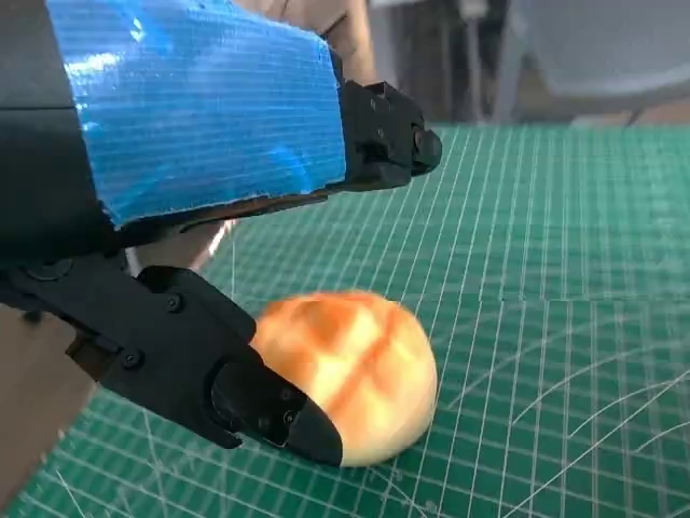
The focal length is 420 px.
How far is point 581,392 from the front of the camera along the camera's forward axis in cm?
16.6

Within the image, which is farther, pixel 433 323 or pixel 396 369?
pixel 433 323

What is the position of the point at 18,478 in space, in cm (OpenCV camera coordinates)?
(-14.7, 9.8, 19.0)

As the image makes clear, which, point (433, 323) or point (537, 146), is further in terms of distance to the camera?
point (537, 146)

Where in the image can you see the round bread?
(352, 372)

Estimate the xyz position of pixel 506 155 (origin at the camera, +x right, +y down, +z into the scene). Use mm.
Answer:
(109, -71, 282)

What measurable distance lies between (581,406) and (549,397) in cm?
1.2

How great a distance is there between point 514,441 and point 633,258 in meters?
0.113

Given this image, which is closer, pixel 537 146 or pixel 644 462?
pixel 644 462

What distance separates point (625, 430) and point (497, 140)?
8.02 inches

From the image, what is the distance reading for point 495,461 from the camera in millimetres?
156

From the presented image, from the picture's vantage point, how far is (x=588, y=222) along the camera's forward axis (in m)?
0.226

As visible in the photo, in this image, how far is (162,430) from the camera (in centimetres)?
19.2

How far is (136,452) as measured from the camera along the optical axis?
18.7cm

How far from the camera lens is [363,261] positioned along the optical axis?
240 millimetres

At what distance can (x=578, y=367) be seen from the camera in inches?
6.83

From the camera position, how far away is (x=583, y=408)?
0.162 m

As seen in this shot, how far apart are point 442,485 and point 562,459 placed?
0.044 meters
